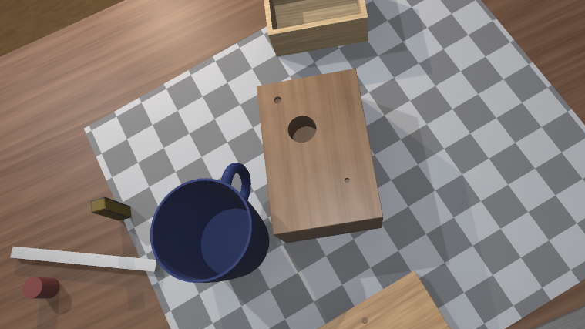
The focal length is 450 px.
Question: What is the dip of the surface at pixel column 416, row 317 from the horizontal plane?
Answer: 0°

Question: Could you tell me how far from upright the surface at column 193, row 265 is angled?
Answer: 5°

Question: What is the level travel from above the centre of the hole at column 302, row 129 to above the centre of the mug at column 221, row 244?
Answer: 129 mm

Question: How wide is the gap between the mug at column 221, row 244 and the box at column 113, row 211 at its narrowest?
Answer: 81 mm

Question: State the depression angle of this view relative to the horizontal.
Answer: 71°

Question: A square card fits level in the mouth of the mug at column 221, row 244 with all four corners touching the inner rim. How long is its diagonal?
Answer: 85 mm

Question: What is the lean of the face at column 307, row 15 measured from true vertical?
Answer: 90°

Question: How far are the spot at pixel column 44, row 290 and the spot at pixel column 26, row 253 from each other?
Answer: 54 mm

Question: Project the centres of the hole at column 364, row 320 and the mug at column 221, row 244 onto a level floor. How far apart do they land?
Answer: 156 mm

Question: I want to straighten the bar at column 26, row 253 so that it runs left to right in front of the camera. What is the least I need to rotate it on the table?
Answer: 7°

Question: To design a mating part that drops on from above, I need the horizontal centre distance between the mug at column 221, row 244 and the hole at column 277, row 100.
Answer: 143 mm

